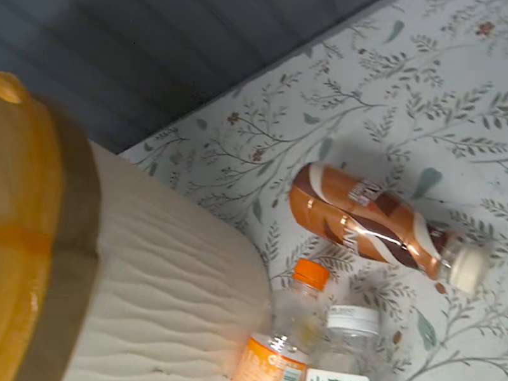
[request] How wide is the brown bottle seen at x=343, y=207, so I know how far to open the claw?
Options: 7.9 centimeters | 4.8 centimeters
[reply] 4.8 centimeters
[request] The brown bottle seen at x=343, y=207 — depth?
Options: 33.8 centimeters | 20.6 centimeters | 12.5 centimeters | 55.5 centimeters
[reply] 33.8 centimeters
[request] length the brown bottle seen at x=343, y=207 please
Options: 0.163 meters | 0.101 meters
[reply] 0.163 meters
